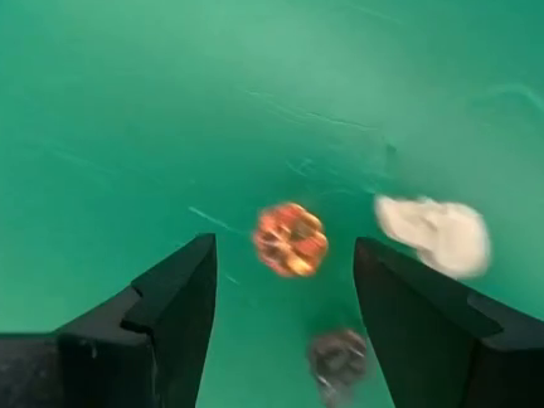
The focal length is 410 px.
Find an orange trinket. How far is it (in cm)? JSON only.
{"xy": [289, 239], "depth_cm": 14.0}
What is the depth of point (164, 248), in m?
0.153
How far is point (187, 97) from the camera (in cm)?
14.9
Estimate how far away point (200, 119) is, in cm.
14.8
